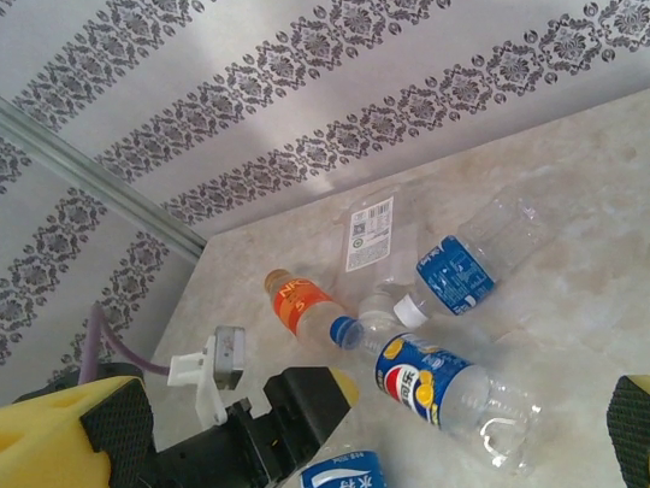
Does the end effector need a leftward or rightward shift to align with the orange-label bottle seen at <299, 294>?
left

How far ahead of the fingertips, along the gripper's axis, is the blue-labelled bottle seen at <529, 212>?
36.5 cm

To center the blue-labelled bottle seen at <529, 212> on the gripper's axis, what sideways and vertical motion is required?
15.3 cm right, then 12.8 cm down

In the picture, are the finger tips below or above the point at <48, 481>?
above

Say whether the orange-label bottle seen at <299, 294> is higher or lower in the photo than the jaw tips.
higher

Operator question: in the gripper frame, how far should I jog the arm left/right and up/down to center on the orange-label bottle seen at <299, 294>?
8.7 cm left, then 23.1 cm down

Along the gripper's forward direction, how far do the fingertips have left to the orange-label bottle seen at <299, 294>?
37.2 cm

